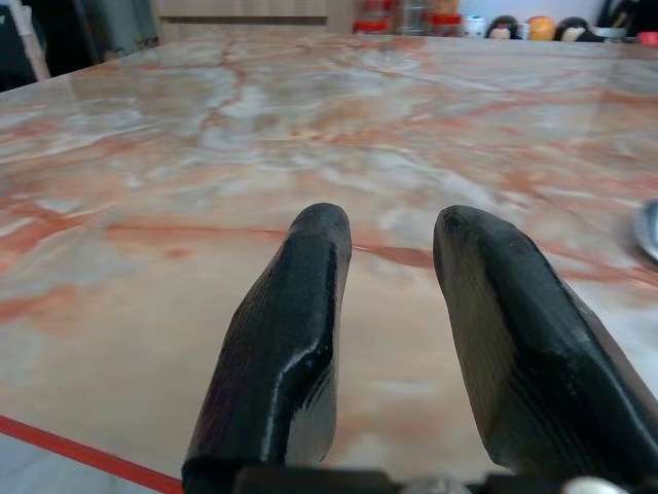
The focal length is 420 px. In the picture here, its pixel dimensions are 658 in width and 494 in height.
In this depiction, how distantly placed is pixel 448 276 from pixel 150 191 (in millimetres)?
249

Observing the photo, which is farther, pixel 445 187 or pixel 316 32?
pixel 316 32

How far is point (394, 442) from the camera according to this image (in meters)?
0.126

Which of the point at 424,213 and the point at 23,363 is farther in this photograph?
the point at 424,213

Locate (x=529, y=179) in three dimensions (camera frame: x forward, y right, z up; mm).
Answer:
(295, 148, 47)

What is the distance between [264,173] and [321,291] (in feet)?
0.838

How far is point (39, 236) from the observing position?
237 mm

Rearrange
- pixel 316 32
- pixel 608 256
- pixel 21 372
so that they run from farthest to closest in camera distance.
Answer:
pixel 316 32 > pixel 608 256 > pixel 21 372

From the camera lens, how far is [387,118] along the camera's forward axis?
1.362 ft

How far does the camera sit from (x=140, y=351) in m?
0.163

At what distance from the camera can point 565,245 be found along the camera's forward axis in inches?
8.81

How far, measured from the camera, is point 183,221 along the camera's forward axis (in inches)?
9.78

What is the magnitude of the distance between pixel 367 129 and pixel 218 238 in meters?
0.215

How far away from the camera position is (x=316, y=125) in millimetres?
402

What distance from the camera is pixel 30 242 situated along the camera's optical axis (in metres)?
0.231

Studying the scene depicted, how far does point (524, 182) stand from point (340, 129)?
0.573 ft

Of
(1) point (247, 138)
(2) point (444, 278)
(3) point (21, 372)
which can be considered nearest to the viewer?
(2) point (444, 278)

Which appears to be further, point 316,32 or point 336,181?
point 316,32

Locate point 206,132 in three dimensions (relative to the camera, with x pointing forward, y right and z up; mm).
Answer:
(391, -114, 107)

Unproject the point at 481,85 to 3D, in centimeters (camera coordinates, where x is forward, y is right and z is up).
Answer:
(53.5, 20.5, 20.9)

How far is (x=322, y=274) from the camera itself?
67 millimetres

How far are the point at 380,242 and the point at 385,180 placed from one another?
83mm

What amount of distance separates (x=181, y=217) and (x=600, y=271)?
9.27 inches
